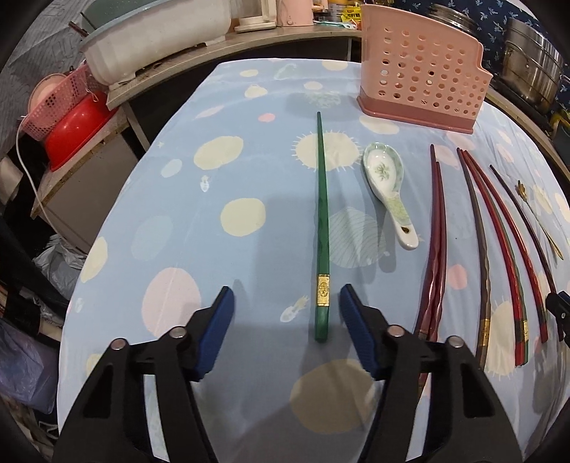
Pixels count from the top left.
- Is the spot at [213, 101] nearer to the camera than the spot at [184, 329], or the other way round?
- The spot at [184, 329]
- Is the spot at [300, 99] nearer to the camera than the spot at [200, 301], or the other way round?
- The spot at [200, 301]
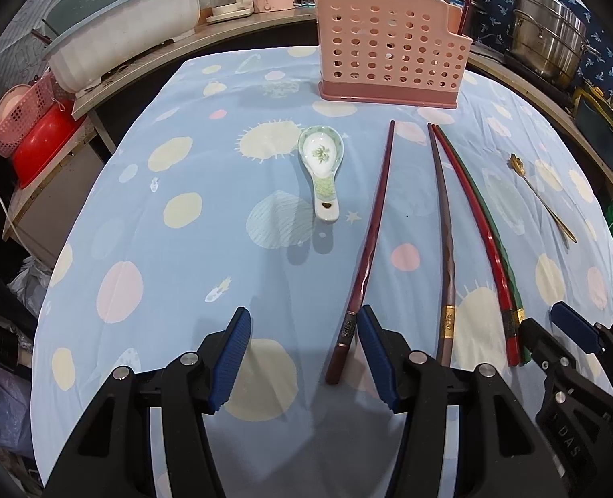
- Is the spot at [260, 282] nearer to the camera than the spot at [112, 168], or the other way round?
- The spot at [260, 282]
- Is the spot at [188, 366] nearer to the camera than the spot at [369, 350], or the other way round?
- The spot at [188, 366]
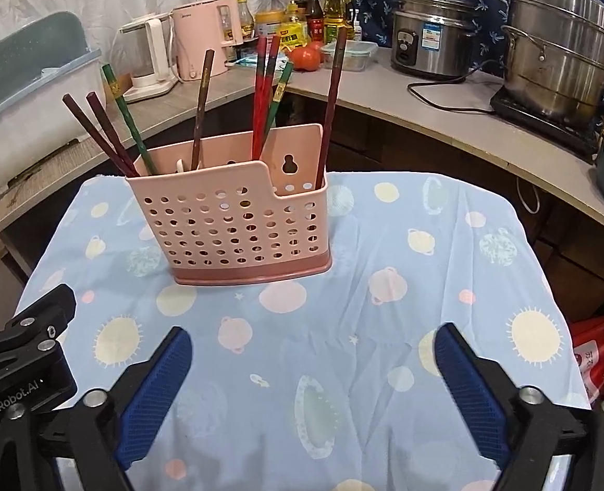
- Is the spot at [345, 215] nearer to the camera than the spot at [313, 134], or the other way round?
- The spot at [313, 134]
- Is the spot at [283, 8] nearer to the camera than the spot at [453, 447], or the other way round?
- The spot at [453, 447]
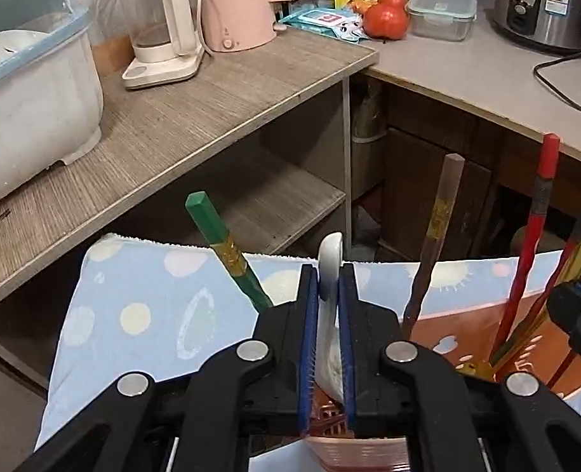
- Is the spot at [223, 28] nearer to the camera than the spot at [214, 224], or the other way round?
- The spot at [214, 224]
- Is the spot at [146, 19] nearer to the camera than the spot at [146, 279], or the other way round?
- The spot at [146, 279]
